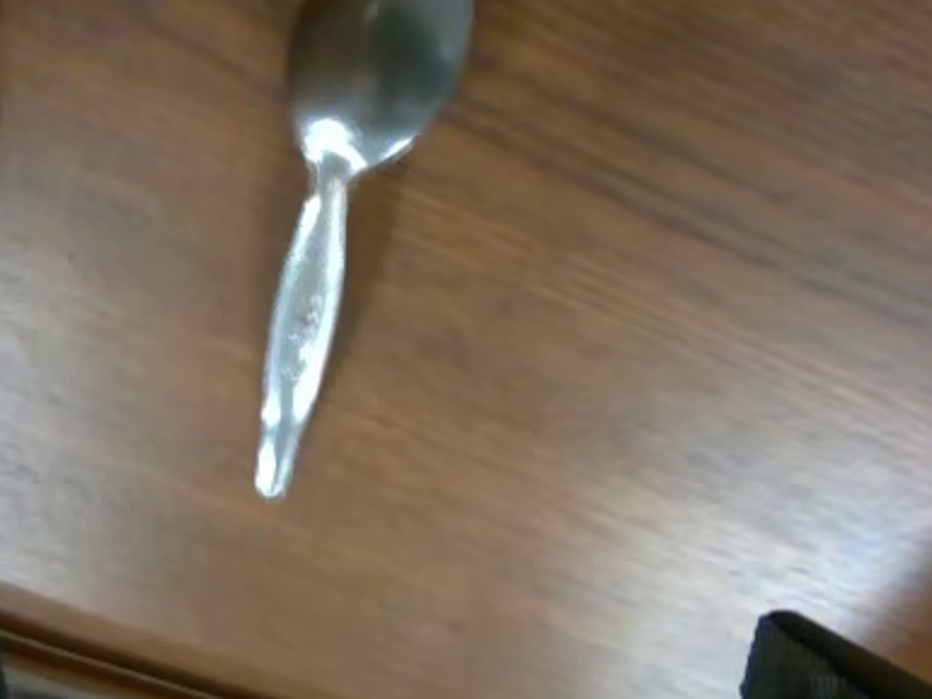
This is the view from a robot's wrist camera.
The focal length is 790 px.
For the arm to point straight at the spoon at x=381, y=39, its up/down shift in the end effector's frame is 6.6cm up.
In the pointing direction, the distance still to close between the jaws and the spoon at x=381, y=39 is 6.5cm.
